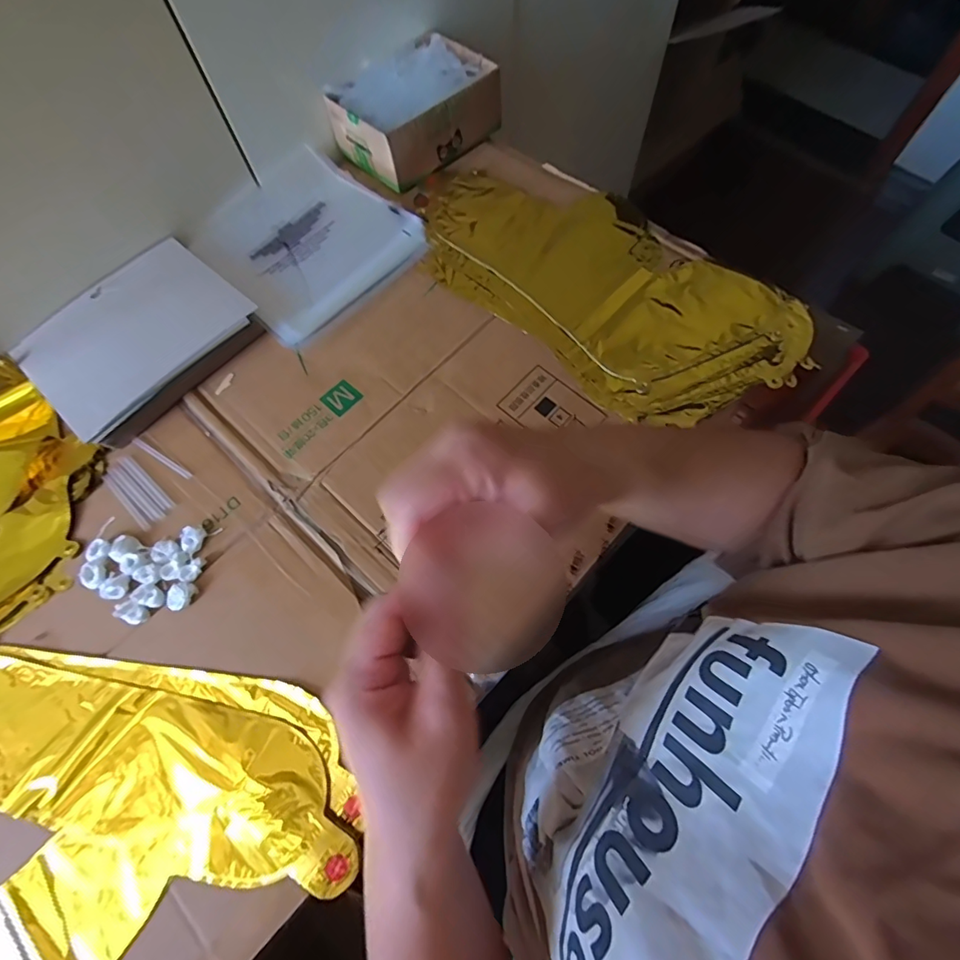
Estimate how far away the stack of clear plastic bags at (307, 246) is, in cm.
57.9
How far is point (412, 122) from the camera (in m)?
0.570
